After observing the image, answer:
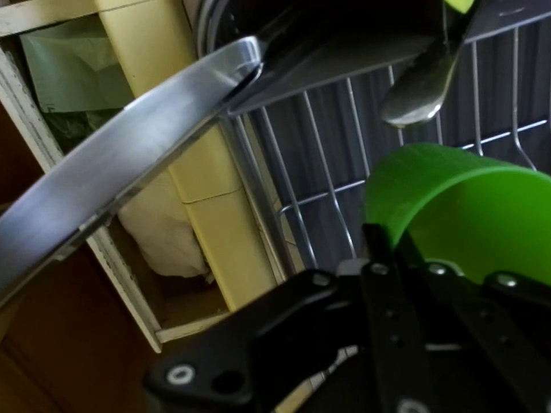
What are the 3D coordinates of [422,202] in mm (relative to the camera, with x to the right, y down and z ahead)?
(52, -1, 147)

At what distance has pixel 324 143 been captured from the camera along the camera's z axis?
1.036ft

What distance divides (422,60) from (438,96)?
3.2 cm

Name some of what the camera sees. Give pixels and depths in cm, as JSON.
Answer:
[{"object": "dish rack", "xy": [351, 109], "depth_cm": 30.7}, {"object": "metal knife", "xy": [113, 160], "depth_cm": 14.3}, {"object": "green cup", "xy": [485, 223], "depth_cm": 19.6}]

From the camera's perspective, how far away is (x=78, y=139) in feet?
1.602

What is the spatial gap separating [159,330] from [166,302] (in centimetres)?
5.2

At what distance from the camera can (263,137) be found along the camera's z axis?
308mm

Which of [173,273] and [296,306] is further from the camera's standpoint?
[173,273]

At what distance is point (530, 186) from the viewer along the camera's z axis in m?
0.167

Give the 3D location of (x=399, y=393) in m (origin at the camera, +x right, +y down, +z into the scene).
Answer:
(0.021, 0.032, 0.070)

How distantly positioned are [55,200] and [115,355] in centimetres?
119.2

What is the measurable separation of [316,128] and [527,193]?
16.4cm

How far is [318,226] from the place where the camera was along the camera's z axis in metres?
0.349

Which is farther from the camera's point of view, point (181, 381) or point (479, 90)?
point (479, 90)

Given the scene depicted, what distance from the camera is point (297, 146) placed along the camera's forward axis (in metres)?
0.314

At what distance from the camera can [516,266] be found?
0.178 m

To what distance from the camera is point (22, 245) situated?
0.127m

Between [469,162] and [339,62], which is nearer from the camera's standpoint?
[469,162]
